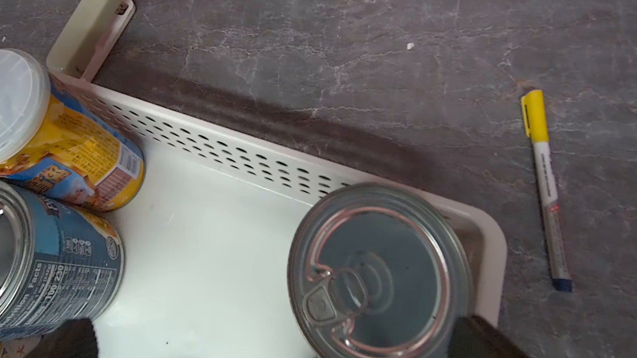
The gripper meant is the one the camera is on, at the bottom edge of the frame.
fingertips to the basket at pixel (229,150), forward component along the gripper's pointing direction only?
175 millimetres.
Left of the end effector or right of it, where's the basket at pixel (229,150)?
Left.
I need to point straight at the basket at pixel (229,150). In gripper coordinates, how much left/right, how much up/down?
28 millimetres to the left / 51 millimetres down.
